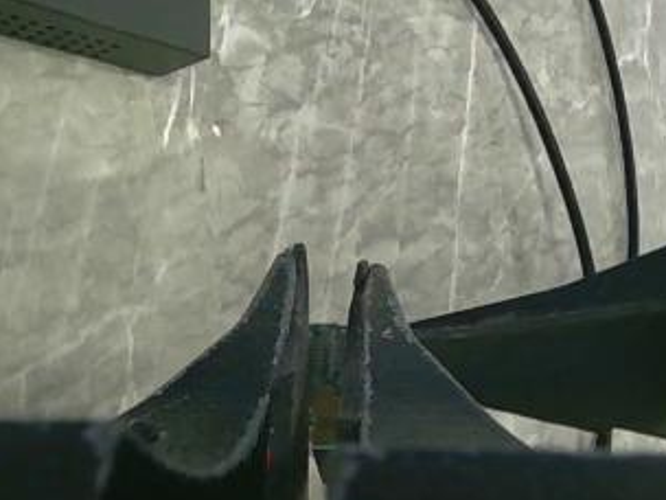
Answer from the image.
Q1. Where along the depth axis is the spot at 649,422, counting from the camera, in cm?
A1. 18.0

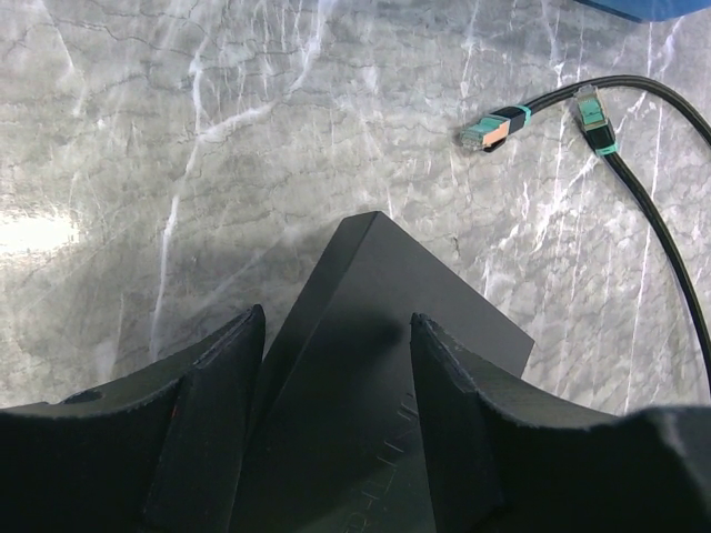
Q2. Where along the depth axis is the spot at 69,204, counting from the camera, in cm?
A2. 12.6

